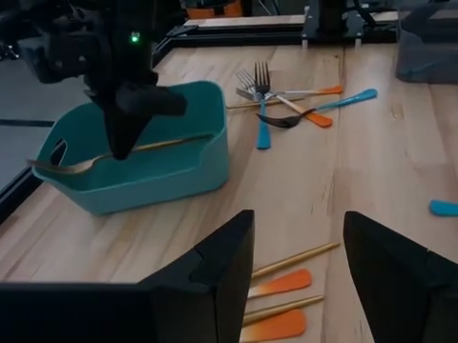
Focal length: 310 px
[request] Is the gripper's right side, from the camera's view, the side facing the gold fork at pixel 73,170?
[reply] no
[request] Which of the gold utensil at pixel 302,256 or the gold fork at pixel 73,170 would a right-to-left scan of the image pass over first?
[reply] the gold utensil
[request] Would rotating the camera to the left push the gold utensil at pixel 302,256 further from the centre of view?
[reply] yes
